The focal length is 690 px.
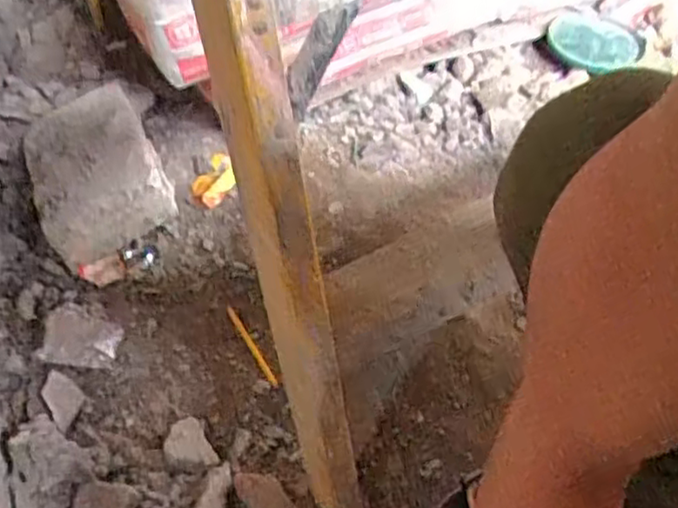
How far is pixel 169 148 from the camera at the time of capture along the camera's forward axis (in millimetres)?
1135

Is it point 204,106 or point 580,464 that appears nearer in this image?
point 580,464

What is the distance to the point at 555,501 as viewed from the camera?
356mm

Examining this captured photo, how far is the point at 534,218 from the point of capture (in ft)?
1.424

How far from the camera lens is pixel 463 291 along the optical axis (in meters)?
0.618

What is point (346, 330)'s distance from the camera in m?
0.586

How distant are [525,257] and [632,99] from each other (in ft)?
0.363

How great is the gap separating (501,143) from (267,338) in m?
0.470

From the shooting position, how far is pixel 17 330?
37.75 inches

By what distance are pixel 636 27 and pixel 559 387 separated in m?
1.108

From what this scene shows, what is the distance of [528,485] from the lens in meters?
0.358

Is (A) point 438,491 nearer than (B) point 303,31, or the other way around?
(B) point 303,31

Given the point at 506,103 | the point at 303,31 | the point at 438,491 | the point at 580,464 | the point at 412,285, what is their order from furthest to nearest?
the point at 506,103, the point at 438,491, the point at 412,285, the point at 303,31, the point at 580,464

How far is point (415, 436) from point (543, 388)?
1.418ft

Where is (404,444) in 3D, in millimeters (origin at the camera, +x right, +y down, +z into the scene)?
(72, 213, 766)

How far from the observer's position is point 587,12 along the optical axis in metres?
1.287

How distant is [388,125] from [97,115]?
486mm

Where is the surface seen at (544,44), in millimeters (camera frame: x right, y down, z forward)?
(367, -375, 1259)

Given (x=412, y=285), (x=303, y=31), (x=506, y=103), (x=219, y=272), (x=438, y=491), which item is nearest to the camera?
(x=303, y=31)

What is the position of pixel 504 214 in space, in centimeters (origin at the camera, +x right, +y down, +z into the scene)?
(10.2, -2.4, 43.0)

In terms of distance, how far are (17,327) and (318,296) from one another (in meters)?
0.626

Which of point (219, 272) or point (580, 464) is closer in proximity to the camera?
point (580, 464)

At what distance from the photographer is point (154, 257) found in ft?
3.357
